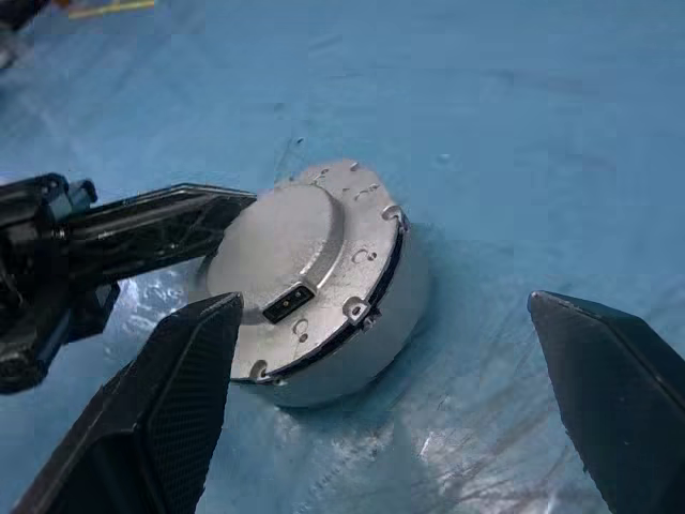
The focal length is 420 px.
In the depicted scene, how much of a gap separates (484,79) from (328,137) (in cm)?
9.3

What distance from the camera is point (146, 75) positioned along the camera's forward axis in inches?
16.99

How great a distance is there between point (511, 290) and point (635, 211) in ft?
0.181

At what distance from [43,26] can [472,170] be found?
936 mm

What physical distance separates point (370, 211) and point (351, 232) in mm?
11

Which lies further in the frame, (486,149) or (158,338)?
(486,149)

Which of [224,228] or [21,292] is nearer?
[21,292]

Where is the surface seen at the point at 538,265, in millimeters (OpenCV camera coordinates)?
(75, 2, 158)

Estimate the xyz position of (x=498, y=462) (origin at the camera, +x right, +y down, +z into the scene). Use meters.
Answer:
(0.049, 0.062, 0.128)

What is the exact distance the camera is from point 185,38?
1.473 ft

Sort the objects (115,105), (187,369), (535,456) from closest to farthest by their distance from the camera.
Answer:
(187,369) < (535,456) < (115,105)

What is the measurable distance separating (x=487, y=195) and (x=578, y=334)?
0.115 m

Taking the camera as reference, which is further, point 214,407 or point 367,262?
point 367,262

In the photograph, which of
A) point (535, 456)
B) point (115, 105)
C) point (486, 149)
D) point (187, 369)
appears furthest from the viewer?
point (115, 105)

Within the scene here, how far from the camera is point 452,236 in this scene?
7.09 inches

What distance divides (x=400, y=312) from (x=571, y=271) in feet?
0.217

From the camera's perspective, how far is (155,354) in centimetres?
7.0

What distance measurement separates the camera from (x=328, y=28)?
0.333 meters

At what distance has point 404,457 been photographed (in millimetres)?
139

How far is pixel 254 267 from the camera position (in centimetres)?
14.8

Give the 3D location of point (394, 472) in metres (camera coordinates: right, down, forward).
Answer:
(0.018, 0.069, 0.137)

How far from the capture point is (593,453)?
0.234 ft

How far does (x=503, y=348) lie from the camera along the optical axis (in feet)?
0.479
